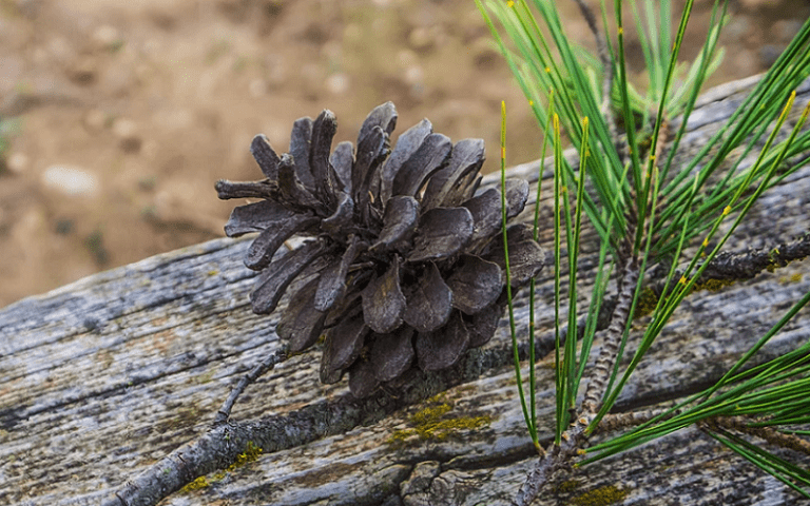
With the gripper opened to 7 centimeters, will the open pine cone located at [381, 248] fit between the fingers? yes
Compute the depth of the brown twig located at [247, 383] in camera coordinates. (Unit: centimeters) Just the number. 15.2
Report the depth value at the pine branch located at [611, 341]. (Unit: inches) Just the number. 5.6
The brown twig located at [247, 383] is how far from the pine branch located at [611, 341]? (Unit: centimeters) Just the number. 7.2
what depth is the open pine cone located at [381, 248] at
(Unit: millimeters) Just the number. 142
